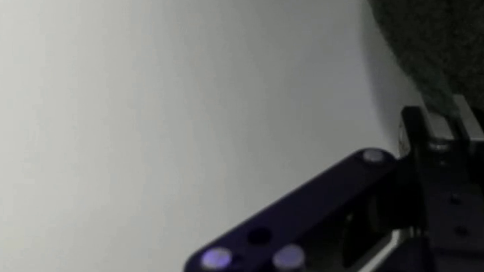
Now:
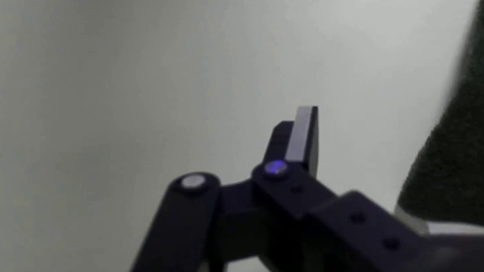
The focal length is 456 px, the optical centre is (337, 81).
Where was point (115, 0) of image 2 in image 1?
[317, 4]
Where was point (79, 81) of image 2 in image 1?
[309, 114]
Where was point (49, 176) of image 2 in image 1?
hidden
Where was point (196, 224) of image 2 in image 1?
on the gripper
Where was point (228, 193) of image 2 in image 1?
on the gripper
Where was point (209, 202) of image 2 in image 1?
on the gripper
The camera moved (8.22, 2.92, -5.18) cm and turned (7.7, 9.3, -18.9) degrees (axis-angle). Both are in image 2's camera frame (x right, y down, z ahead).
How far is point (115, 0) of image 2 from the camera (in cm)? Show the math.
Match in image 1: (317, 4)
Lens distortion: small
Without the rotation = (317, 4) rotated by (-7.7, -9.3, 18.9) degrees = (260, 50)
Parallax in x = 260 - 115 = 145 px
Pixels from centre = 260 - 337 = -77 px
Depth = (focal length * move right - pixels from centre * move ahead) / parallax = (456 * 8.22 - (-77) * (-5.18)) / 145 = (3748.32 - 398.86) / 145 = 3349.46 / 145 = 23.1 cm
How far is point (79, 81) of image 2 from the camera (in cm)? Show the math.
Match in image 1: (309, 114)
Lens distortion: small
Without the rotation = (309, 114) rotated by (-7.7, -9.3, 18.9) degrees = (213, 153)
Parallax in x = 213 - 79 = 134 px
Pixels from centre = 213 - 337 = -124 px
Depth = (focal length * move right - pixels from centre * move ahead) / parallax = (456 * 8.22 - (-124) * (-5.18)) / 134 = (3748.32 - 642.32) / 134 = 3106 / 134 = 23.2 cm
